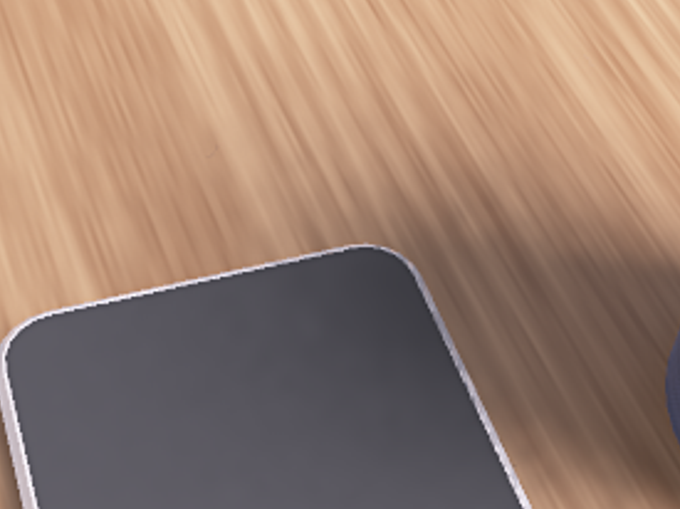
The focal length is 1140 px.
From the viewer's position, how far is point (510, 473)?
0.181 metres

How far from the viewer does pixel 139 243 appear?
21.2 centimetres

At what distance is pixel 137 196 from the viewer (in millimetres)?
219

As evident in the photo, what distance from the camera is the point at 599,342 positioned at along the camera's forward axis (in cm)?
20.8

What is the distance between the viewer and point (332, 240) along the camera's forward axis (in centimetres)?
21.7

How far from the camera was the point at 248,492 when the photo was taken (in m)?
0.175

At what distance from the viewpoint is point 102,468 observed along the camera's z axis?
175 mm

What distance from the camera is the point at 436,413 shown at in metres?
0.186
